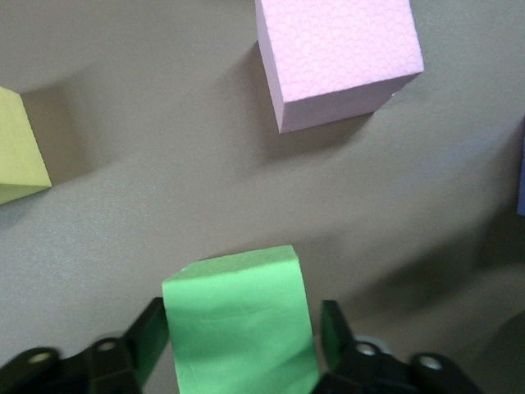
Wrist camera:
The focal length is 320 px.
<question>Which direction, right or left from the camera's perspective, does the pale pink block seen at 338,57 travel if someone pushes it directly away from the green block seen at 239,326?</question>
<answer>right</answer>
<question>To slide the green block seen at 239,326 toward the pale pink block seen at 338,57, which way do I push it, left or right, from the camera's view?</question>
<answer>right</answer>
